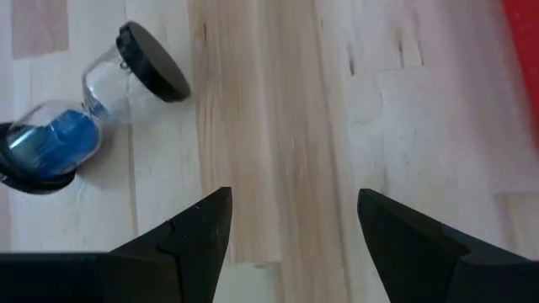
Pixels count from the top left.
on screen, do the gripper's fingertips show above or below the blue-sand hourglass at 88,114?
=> In the photo, the gripper's fingertips are below the blue-sand hourglass at 88,114.
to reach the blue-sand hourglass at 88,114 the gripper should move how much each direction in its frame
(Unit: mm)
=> To get to the blue-sand hourglass at 88,114: 114 mm left, 22 mm up and 56 mm forward.
